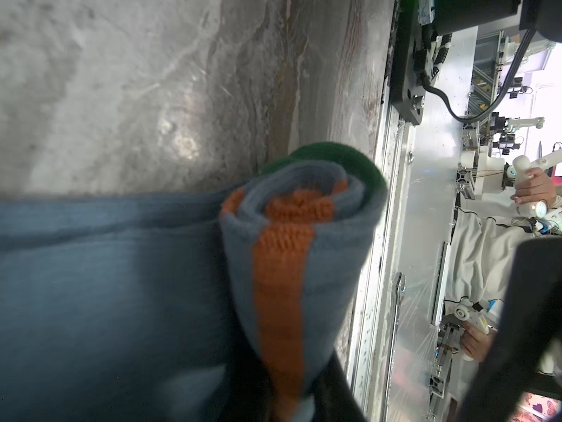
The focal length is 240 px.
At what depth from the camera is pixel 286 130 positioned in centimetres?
9.8

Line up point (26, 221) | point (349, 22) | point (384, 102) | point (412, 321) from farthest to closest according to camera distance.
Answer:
point (412, 321) → point (384, 102) → point (349, 22) → point (26, 221)

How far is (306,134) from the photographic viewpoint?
0.108m

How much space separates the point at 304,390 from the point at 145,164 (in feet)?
0.224

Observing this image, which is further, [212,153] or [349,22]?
[349,22]

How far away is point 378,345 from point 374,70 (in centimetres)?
21.8

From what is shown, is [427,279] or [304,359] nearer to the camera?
[304,359]

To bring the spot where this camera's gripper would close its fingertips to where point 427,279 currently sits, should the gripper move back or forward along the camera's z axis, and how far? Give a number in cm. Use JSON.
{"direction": "forward", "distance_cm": 30.3}

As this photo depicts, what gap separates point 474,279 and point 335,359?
98.8 cm

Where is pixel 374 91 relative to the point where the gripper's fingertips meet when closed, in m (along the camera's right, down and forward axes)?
(0.060, -0.123, 0.058)

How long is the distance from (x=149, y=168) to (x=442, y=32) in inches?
9.92

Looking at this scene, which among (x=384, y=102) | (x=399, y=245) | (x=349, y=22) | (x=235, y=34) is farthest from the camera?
(x=399, y=245)

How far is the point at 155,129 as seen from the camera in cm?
6.2

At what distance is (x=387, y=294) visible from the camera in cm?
22.2

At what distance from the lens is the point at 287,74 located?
0.094m

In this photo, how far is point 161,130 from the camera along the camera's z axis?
0.063 metres

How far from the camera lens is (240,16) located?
7.5cm

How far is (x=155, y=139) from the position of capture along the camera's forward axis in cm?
6.3

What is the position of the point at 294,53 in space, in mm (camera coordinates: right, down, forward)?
(6, -60, 94)

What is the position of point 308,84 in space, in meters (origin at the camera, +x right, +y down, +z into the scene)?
(0.013, -0.053, 0.104)

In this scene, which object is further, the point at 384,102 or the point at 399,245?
the point at 399,245

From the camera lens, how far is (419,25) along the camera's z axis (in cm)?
18.0

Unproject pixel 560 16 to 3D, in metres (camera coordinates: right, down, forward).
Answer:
(0.190, -0.123, 0.145)

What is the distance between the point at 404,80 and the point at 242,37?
146 millimetres

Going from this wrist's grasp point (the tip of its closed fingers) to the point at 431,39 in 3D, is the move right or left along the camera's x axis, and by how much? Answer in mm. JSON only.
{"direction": "right", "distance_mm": 128}

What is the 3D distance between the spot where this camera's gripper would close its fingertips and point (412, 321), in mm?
323
